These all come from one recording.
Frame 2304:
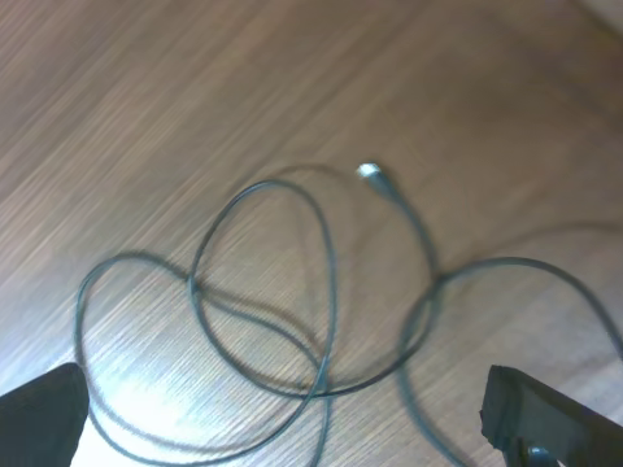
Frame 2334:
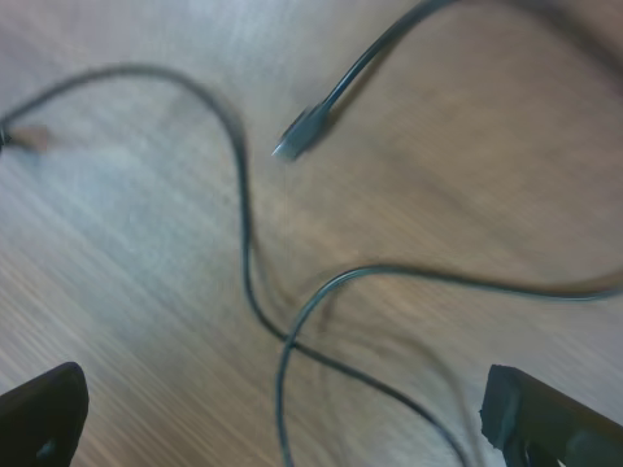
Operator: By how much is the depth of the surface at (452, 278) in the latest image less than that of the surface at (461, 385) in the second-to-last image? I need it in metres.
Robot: 0.092m
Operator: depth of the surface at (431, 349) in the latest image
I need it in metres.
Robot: 0.179m
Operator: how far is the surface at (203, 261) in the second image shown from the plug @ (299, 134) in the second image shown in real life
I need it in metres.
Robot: 0.082m
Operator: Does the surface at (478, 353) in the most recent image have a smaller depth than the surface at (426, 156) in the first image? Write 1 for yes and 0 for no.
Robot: 1
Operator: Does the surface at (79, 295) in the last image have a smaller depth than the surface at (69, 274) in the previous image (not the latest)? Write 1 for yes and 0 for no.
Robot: 1
